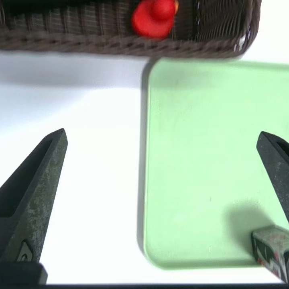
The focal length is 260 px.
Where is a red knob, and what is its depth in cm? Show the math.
Pixel: (152, 18)
Edge pixels: (131, 19), (174, 19)
Size in the image = 174 - 131 = 43 px
Physical size ≈ 4.8 cm
Distance from the camera = focal length · physical size / size in the image = 260 · 4.8 / 43 = 29.0 cm
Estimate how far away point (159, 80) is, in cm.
33.0
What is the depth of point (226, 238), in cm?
33.8
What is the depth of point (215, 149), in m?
0.338
